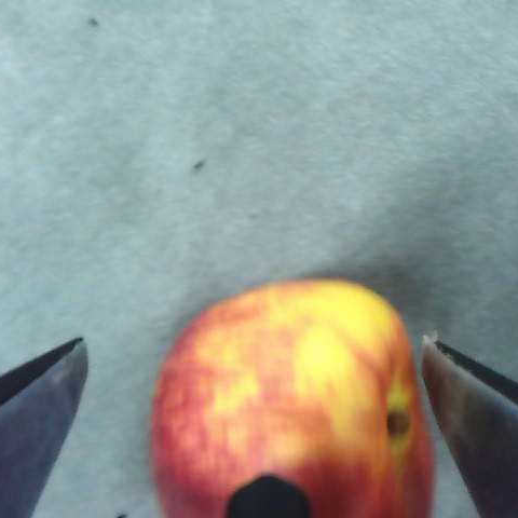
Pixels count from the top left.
**how far r the fingers from the apple at (297, 400)
In centimeters, please. Leave out the unit.**
3.8

